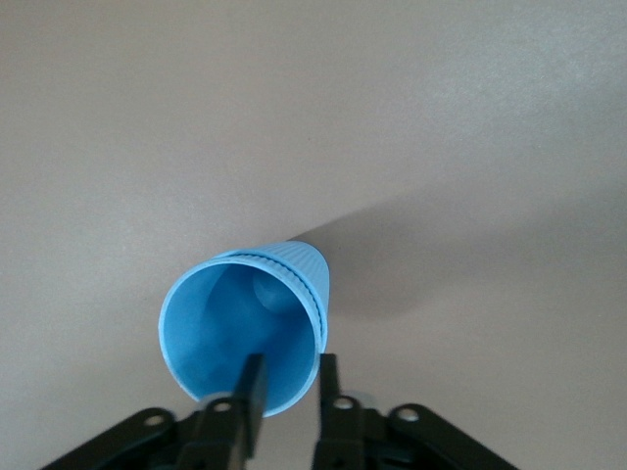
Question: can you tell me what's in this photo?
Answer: a blue plastic cup with ridged sides sits on a plain grey surface, with a black two-fingered gripper reaching in close to it.

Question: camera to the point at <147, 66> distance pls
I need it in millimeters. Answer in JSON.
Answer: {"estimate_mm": 287}

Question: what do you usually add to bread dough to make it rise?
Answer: yeast

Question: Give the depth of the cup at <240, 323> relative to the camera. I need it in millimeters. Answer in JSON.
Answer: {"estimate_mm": 234}

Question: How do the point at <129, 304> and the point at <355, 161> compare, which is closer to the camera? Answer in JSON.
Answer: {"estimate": "point at <355, 161>"}

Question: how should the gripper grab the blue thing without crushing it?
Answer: pinch the rim gently

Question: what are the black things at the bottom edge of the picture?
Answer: gripper fingers

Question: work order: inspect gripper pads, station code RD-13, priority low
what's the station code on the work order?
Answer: rd-13

